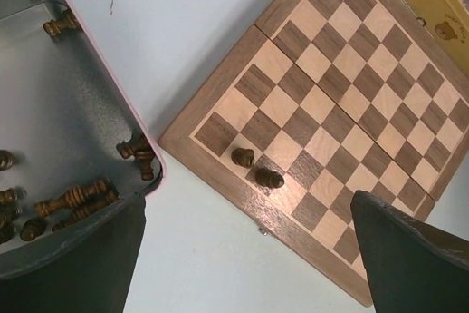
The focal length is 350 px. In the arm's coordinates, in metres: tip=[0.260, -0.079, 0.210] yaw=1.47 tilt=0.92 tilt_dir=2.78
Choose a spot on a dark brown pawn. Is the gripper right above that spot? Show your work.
Dark brown pawn: at (34, 227)
Where the gripper would land: (187, 170)
Offset right in the picture ≈ -0.121 m
Offset up in the picture ≈ -0.042 m
Picture right, in the arm's axes = (cos(yaw), sin(yaw)) = (cos(1.47), sin(1.47)) = (0.101, 0.995)
Picture up, in the arm's axes = (-sin(yaw), cos(yaw)) = (-0.995, 0.101)
Move = offset right * picture right + offset up * picture up = -0.121 * (0.101, 0.995) + (-0.042) * (-0.995, 0.101) = (0.030, -0.125) m
Target = tip + move = (0.260, -0.079) + (0.030, -0.125) = (0.290, -0.204) m
Distance to move = sqrt(0.030^2 + (-0.125)^2) = 0.129 m
Lined up (within 0.02 m)? 0.129 >= 0.02, so no
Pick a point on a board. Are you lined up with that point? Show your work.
Board: at (346, 102)
Where the gripper would land: (187, 170)
Offset right in the picture ≈ 0.161 m
Offset up in the picture ≈ 0.066 m
Picture right, in the arm's axes = (cos(yaw), sin(yaw)) = (cos(1.47), sin(1.47)) = (0.101, 0.995)
Picture up, in the arm's axes = (-sin(yaw), cos(yaw)) = (-0.995, 0.101)
Move = offset right * picture right + offset up * picture up = 0.161 * (0.101, 0.995) + 0.066 * (-0.995, 0.101) = (-0.049, 0.167) m
Target = tip + move = (0.260, -0.079) + (-0.049, 0.167) = (0.211, 0.088) m
Distance to move = sqrt((-0.049)^2 + 0.167^2) = 0.174 m
Lined up (within 0.02 m)? 0.174 >= 0.02, so no
